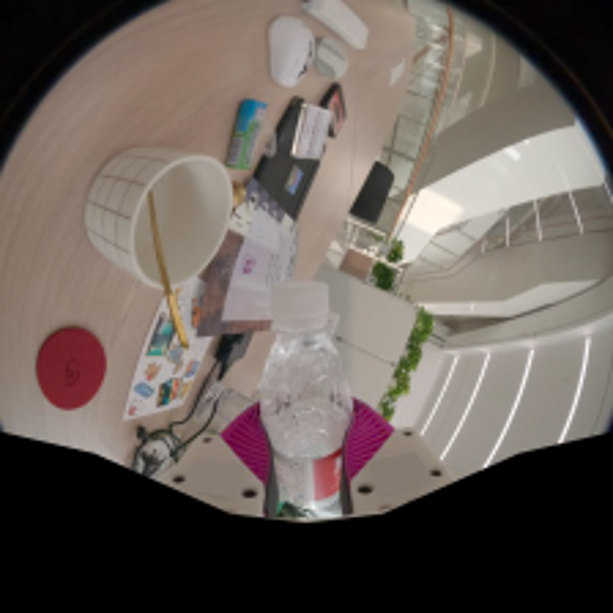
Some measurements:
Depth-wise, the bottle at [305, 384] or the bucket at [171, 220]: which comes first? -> bottle
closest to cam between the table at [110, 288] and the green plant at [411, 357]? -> table
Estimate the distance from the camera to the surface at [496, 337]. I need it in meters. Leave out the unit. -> 4.65
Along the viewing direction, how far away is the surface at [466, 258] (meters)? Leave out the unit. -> 4.63
